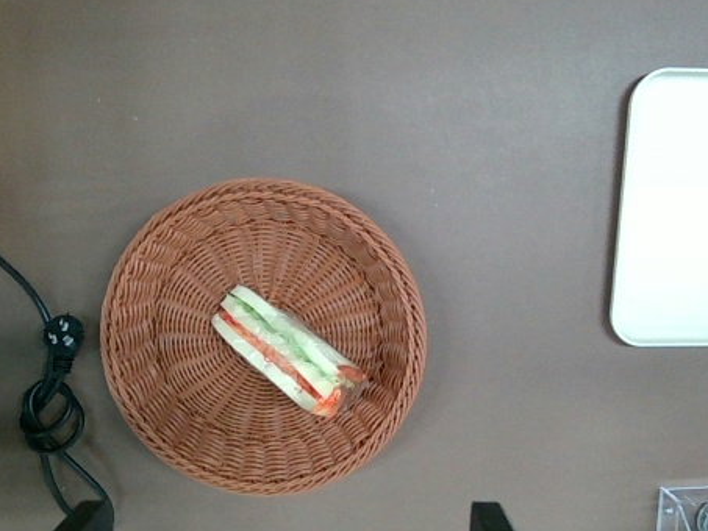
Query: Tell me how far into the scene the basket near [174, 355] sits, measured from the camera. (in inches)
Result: That's 22.7 inches.
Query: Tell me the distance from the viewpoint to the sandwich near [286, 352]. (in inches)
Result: Depth: 19.7 inches.
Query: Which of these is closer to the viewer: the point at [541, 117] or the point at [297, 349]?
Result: The point at [297, 349] is closer.
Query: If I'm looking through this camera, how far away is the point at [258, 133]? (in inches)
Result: The point at [258, 133] sits about 22.6 inches away.
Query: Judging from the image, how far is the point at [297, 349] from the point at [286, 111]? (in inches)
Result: The distance is about 8.8 inches.
